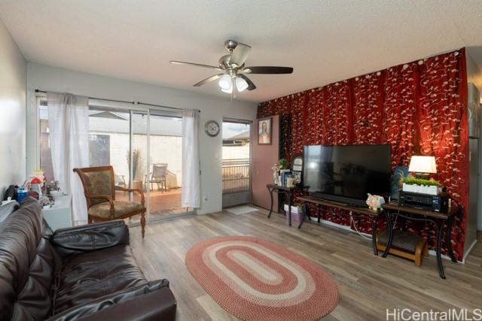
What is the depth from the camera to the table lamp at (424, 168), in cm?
254.7
